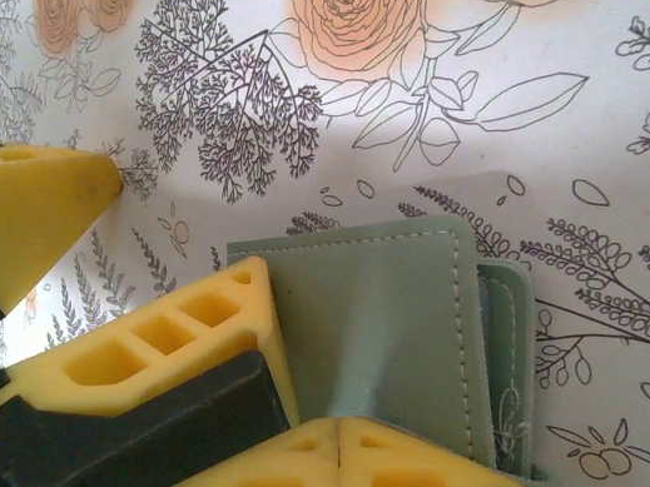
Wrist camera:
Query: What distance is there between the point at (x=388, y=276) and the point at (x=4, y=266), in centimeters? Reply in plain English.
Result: It comes to 13.5 centimetres.
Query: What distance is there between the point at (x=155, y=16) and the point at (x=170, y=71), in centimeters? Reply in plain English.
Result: It comes to 2.0 centimetres.
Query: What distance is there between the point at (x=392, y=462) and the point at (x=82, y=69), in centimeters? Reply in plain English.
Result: It comes to 18.6 centimetres.
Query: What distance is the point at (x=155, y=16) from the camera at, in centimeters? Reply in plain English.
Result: The camera is 15.9 centimetres from the point at (x=155, y=16).
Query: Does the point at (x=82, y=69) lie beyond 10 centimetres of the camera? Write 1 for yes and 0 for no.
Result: 1
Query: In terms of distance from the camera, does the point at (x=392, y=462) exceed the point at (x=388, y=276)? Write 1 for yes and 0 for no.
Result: 0
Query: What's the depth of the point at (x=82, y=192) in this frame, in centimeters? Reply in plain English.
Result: I'd say 16.9 centimetres.
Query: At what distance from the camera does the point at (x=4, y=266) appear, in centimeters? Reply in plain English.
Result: 16.1 centimetres from the camera.
